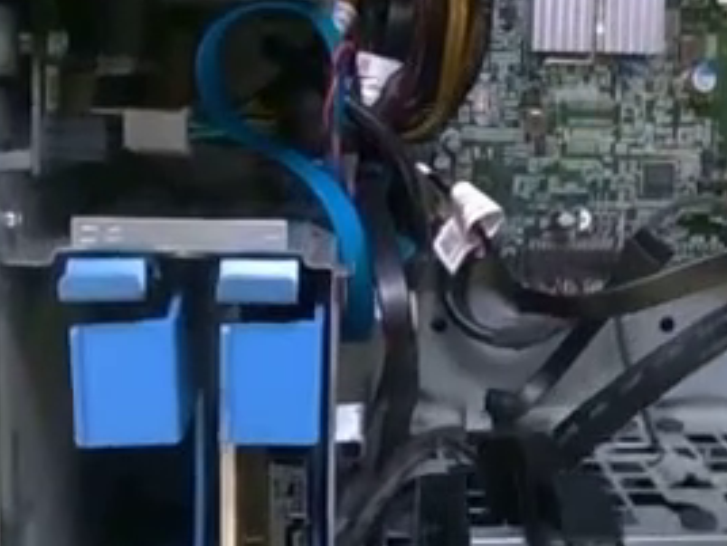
Question: Based on this photo, what's the distance between pixel [684, 278] and pixel [147, 411] in cm? Format: JSON
Answer: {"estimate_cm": 20.4}

Question: So how much further back is pixel [126, 539] than pixel [25, 139], then in cm? Format: JSON
Answer: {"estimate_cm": 11.4}

Question: What distance is pixel [486, 20] from the camera at in cm? Format: JSON
Answer: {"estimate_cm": 27.6}

Question: How much farther into the scene does pixel [701, 6] lie than pixel [147, 411] in cm? Format: JSON
Answer: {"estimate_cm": 11.8}

